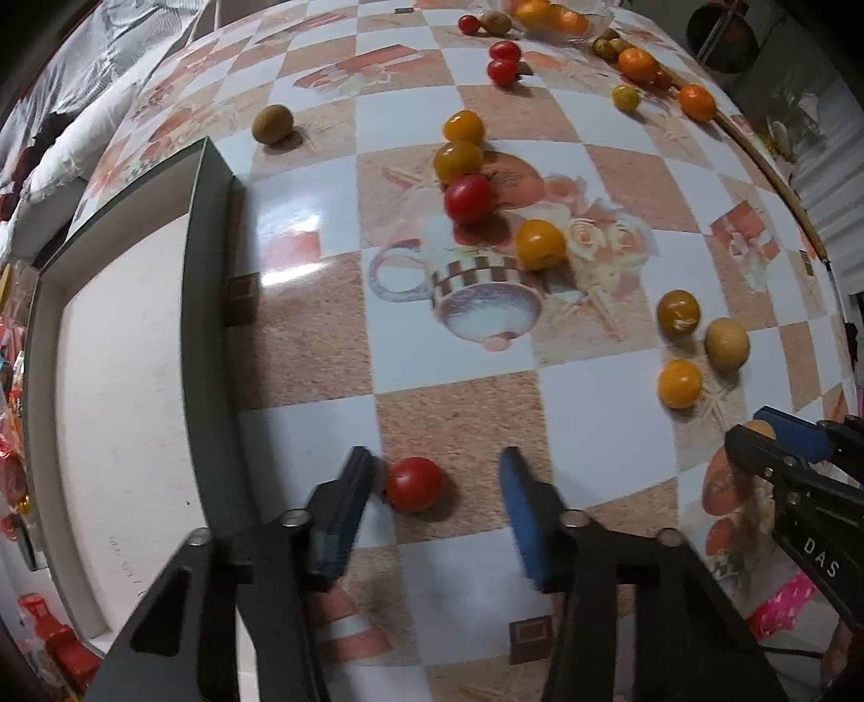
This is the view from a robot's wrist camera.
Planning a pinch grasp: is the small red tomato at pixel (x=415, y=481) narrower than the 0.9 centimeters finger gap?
no

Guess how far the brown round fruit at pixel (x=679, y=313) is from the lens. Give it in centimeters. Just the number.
11.7

